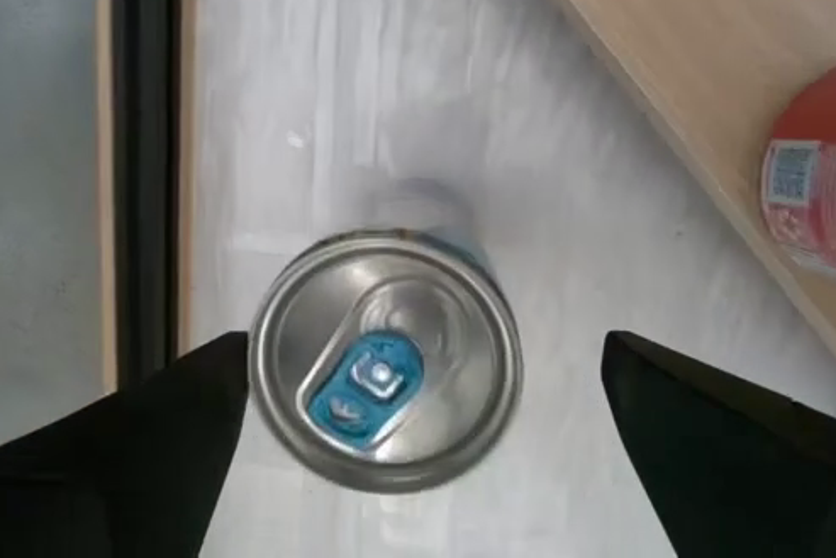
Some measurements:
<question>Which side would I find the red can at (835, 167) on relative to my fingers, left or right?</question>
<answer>Looks like right.</answer>
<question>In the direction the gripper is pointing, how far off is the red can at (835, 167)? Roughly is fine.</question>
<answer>It's 0.04 m.</answer>
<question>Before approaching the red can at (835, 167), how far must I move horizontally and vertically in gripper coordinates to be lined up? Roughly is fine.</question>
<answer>Shift 0.10 m to the right and 0.03 m up.</answer>
